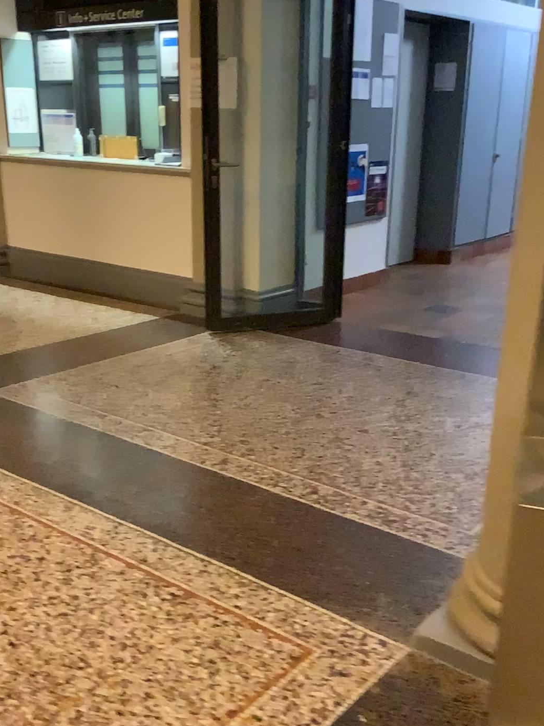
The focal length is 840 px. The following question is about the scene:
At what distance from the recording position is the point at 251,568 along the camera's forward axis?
2.60 m

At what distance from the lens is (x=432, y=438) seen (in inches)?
144

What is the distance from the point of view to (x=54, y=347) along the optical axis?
16.2ft

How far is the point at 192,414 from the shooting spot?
12.8 ft

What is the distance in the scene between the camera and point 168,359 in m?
4.79

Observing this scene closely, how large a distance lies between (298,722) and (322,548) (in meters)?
0.84

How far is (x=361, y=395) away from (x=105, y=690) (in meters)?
2.46

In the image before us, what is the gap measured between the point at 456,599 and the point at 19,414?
240cm

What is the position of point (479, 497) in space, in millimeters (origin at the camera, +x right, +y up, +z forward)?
(751, -486, 3005)

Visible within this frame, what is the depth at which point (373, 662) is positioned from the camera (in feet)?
7.04

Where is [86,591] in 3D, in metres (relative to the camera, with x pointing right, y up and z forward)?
(-0.55, -0.68, 2.45)

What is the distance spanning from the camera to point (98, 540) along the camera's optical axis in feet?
9.01

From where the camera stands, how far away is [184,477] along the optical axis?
128 inches

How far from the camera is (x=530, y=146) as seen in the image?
6.12 ft

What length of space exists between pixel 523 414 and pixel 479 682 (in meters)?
0.89

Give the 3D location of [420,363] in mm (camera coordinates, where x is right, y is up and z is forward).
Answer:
(854, -4, 4814)
